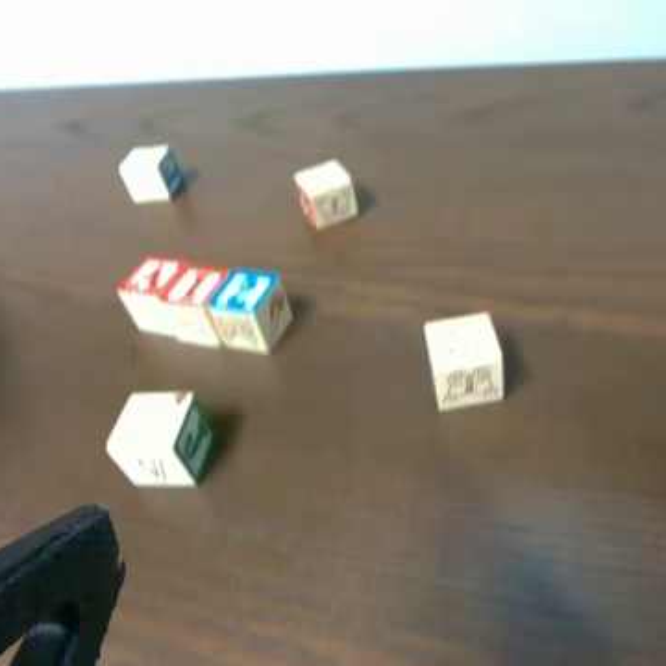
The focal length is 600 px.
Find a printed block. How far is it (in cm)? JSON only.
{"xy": [250, 304], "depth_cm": 30.2}
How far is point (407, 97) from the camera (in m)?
0.531
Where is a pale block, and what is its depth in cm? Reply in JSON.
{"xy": [324, 182], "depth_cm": 38.2}
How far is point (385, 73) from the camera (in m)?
0.580
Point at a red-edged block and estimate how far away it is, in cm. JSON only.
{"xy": [189, 289], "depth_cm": 31.7}
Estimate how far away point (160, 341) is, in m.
0.338
